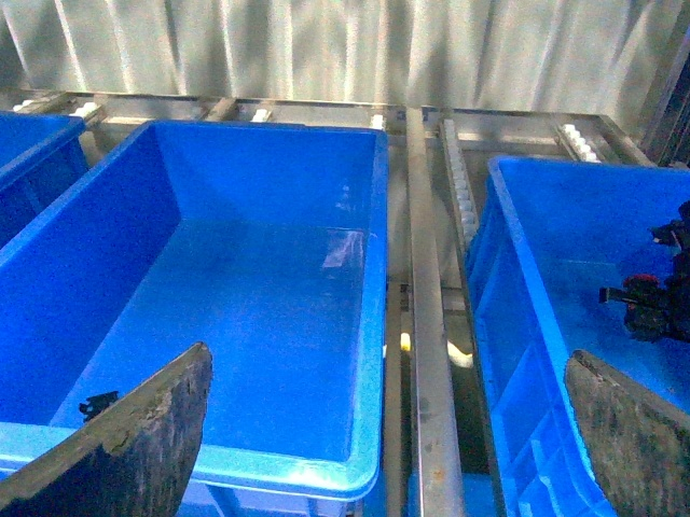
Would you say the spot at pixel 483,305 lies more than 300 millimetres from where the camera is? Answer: Yes.
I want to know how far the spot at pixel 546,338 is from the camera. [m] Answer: 0.34 metres.
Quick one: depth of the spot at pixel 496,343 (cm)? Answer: 48 centimetres.
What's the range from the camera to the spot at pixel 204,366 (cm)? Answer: 10 centimetres.
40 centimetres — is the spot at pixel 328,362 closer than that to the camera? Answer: No.
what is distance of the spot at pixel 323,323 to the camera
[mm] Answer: 567 millimetres.
